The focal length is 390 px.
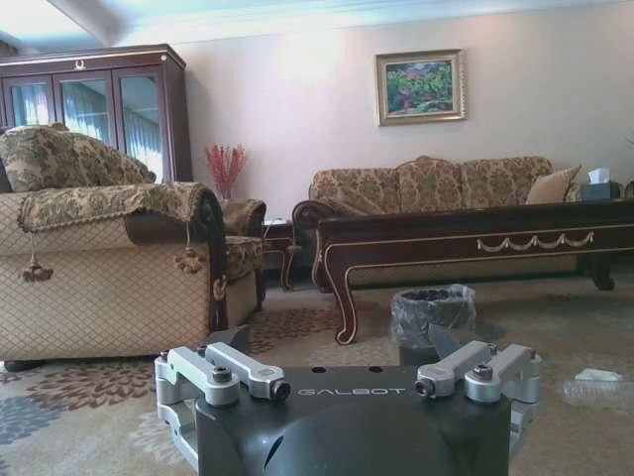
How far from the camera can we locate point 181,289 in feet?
4.540

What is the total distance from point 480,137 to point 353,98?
1206mm

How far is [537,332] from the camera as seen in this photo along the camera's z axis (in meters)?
1.514

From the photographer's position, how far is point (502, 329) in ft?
5.203

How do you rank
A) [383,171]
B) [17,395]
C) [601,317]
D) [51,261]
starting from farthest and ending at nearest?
1. [383,171]
2. [601,317]
3. [51,261]
4. [17,395]

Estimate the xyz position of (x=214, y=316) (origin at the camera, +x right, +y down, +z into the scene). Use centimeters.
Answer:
(-37.4, 26.4, 141.0)

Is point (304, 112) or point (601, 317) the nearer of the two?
point (601, 317)

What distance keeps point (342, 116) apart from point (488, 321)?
2.423 meters

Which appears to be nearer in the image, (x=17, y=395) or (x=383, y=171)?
(x=17, y=395)

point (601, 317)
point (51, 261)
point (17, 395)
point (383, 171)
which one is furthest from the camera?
point (383, 171)

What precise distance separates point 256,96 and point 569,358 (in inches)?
125.74

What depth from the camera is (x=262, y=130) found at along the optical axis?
3.572m

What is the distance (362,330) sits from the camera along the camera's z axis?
1738 mm

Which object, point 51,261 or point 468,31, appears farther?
point 468,31

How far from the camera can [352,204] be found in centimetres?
281.1

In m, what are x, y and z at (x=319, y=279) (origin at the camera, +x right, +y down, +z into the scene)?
(0.012, 0.243, 2.688)

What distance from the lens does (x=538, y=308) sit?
186.6 centimetres

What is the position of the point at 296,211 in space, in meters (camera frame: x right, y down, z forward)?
(-0.144, -0.219, 2.673)

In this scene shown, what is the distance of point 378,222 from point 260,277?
0.986m

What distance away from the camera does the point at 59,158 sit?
1471 mm

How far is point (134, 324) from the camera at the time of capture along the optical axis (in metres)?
1.382

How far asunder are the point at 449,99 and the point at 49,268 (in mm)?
3305

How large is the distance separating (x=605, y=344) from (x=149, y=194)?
1622 millimetres
